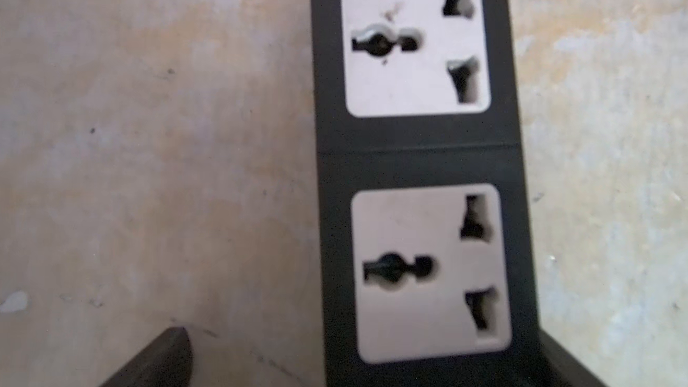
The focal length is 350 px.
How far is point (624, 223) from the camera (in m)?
0.121
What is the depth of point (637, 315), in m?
0.118
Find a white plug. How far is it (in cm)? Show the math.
Position in the image: (412, 10)
Edge pixels: (343, 42), (485, 36)
Apparent size = sqrt((485 - 343)**2 + (42 - 36)**2) = 142 px
Physical size ~ 3.5 cm
Distance from the camera = focal length * physical size / apparent size = 350 * 3.5 / 142 = 8.6 cm
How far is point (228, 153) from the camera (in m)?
0.107
